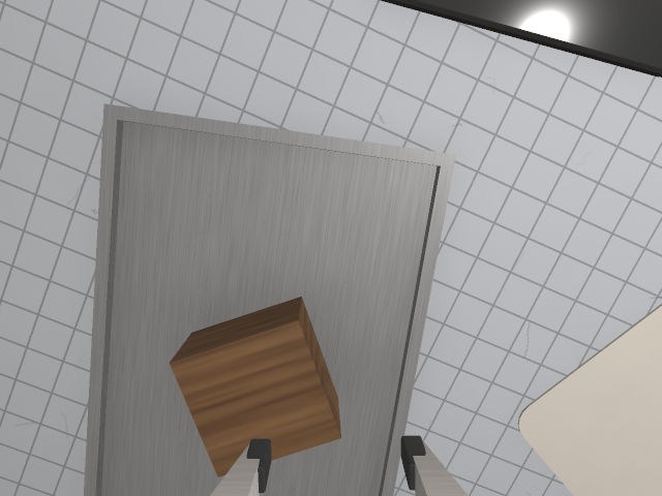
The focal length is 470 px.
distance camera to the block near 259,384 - 211 millimetres
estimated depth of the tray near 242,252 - 238 millimetres
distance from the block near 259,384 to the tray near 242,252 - 66 millimetres
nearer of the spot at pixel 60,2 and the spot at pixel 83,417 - the spot at pixel 60,2
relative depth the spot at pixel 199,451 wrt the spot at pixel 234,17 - 37 millimetres
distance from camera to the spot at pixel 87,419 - 256 millimetres
